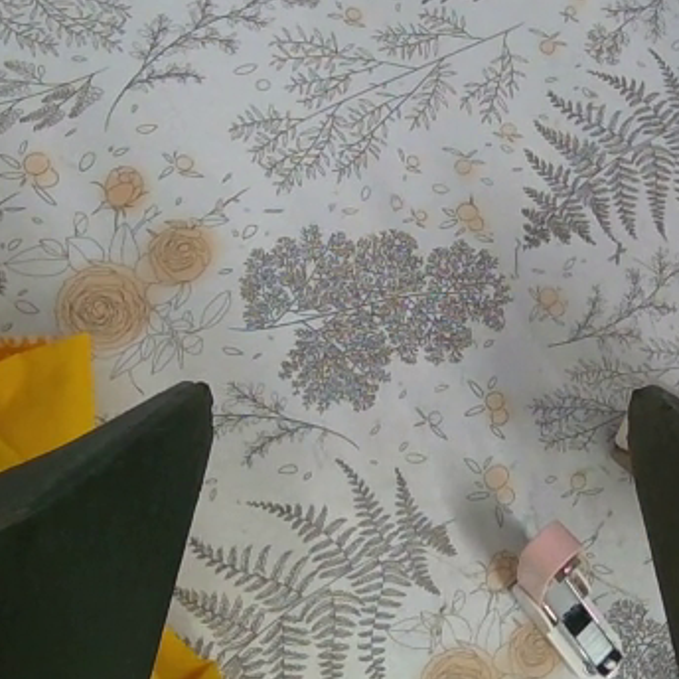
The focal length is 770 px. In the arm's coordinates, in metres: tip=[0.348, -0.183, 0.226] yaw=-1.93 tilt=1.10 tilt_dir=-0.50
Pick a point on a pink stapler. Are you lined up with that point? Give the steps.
Pink stapler: pixel (591, 642)
Spot straight below the gripper: (299, 435)
Gap right in the picture ≈ 0.134 m
Gap up in the picture ≈ -0.094 m
Picture right, in the arm's axes = (cos(yaw), sin(yaw)) = (cos(-1.93), sin(-1.93)) = (-0.352, -0.936)
Picture up, in the arm's axes = (-sin(yaw), cos(yaw)) = (0.936, -0.352)
Move = gap right × picture right + gap up × picture up = 0.134 × (-0.352, -0.936) + (-0.094) × (0.936, -0.352) = (-0.135, -0.092) m
Target = tip + move = (0.348, -0.183) + (-0.135, -0.092) = (0.213, -0.275) m
Distance to move = √((-0.135)² + (-0.092)²) = 0.163 m
Lined up (within 0.02 m)? 0.163 ≥ 0.02, so no
